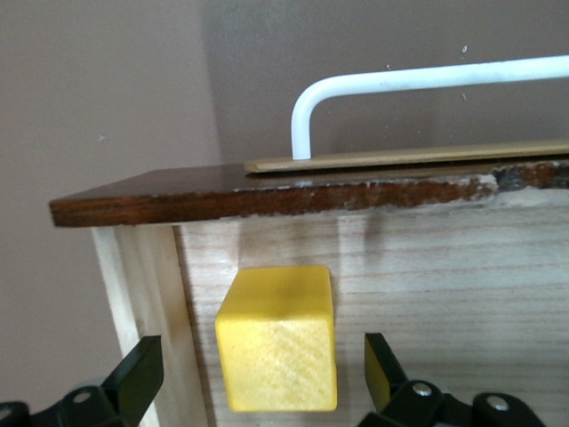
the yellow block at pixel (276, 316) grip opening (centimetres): 5.0
